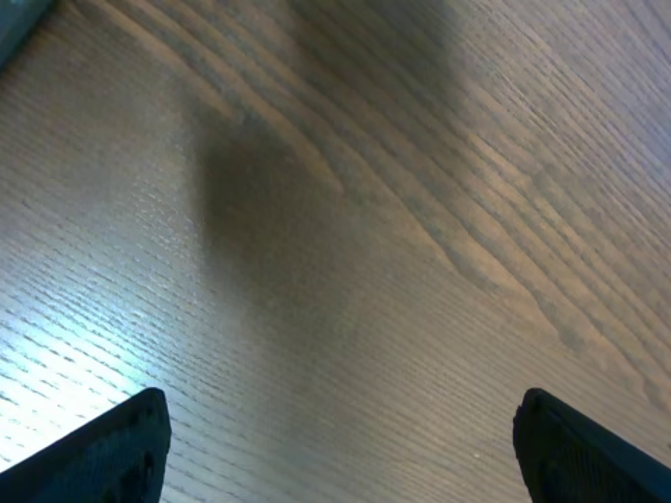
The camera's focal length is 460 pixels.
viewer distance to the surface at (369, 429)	24 cm
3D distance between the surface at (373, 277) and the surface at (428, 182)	6 cm
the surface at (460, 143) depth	25 cm
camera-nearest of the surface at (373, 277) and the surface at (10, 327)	the surface at (10, 327)
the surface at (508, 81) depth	25 cm
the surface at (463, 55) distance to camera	24 cm
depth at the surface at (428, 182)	24 cm
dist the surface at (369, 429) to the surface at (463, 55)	21 cm
